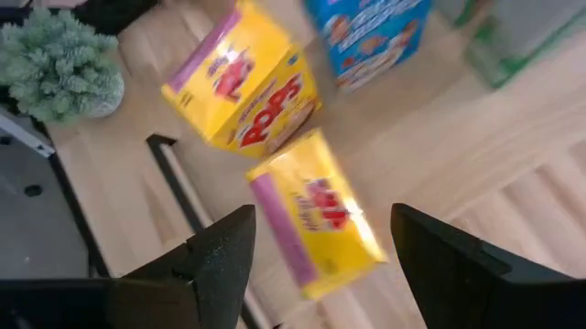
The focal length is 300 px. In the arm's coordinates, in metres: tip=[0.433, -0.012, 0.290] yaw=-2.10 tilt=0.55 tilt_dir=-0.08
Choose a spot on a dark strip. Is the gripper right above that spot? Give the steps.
Dark strip: pixel (156, 140)
Going straight down, the gripper lands at: (337, 213)
Offset right in the picture: about -0.171 m
Offset up in the picture: about 0.060 m
Picture right, in the arm's axes = (cos(yaw), sin(yaw)) = (cos(-2.10), sin(-2.10)) = (-0.505, -0.863)
Picture up, in the arm's axes = (-sin(yaw), cos(yaw)) = (0.863, -0.505)
Move = offset right * picture right + offset up * picture up = -0.171 * (-0.505, -0.863) + 0.060 * (0.863, -0.505) = (0.138, 0.117) m
Goal = tip + move = (0.433, -0.012) + (0.138, 0.117) = (0.571, 0.105) m
Distance to move = sqrt(0.138^2 + 0.117^2) = 0.181 m
Lined up (within 0.02 m)? 0.181 >= 0.02, so no
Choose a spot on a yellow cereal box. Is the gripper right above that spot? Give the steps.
Yellow cereal box: pixel (241, 90)
Going straight down, the gripper lands at: (337, 213)
Offset right in the picture: about -0.047 m
Offset up in the picture: about 0.061 m
Picture right, in the arm's axes = (cos(yaw), sin(yaw)) = (cos(-2.10), sin(-2.10)) = (-0.505, -0.863)
Picture up, in the arm's axes = (-sin(yaw), cos(yaw)) = (0.863, -0.505)
Move = offset right * picture right + offset up * picture up = -0.047 * (-0.505, -0.863) + 0.061 * (0.863, -0.505) = (0.076, 0.010) m
Goal = tip + move = (0.433, -0.012) + (0.076, 0.010) = (0.509, -0.002) m
Distance to move = sqrt(0.076^2 + 0.010^2) = 0.077 m
Lined up (within 0.02 m)? 0.077 >= 0.02, so no
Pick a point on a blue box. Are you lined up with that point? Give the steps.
Blue box: pixel (371, 28)
Going straight down, the gripper lands at: (337, 213)
Offset right in the picture: about 0.018 m
Offset up in the picture: about 0.110 m
Picture right, in the arm's axes = (cos(yaw), sin(yaw)) = (cos(-2.10), sin(-2.10)) = (-0.505, -0.863)
Picture up, in the arm's axes = (-sin(yaw), cos(yaw)) = (0.863, -0.505)
Move = offset right * picture right + offset up * picture up = 0.018 * (-0.505, -0.863) + 0.110 * (0.863, -0.505) = (0.086, -0.071) m
Goal = tip + move = (0.433, -0.012) + (0.086, -0.071) = (0.519, -0.083) m
Distance to move = sqrt(0.086^2 + (-0.071)^2) = 0.112 m
Lined up (within 0.02 m)? 0.112 >= 0.02, so no
